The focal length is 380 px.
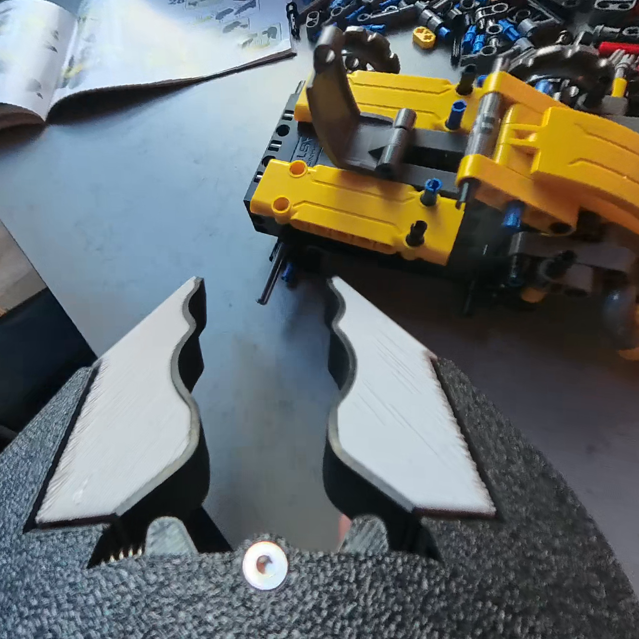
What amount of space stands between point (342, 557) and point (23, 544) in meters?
0.047

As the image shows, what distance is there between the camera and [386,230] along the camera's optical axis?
135mm

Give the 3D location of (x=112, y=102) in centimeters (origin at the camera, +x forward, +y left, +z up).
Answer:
(24.9, 14.5, 15.1)

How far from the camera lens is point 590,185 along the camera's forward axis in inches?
4.69

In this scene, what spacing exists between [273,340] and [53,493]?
10.9cm

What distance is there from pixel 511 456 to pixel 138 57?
32.0cm

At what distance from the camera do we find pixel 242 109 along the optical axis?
0.226 m

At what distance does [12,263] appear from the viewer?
1.104 m

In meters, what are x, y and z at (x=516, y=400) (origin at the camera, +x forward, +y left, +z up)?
(0.143, -0.066, -0.027)

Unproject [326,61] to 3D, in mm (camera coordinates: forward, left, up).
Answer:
(115, -1, 77)

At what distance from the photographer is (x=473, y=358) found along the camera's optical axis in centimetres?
15.1

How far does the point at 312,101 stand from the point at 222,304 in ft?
0.299

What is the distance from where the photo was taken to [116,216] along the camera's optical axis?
0.672 feet

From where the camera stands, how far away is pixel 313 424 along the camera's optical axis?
5.77 inches

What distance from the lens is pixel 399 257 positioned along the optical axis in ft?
0.496

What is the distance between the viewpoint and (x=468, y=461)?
0.246ft
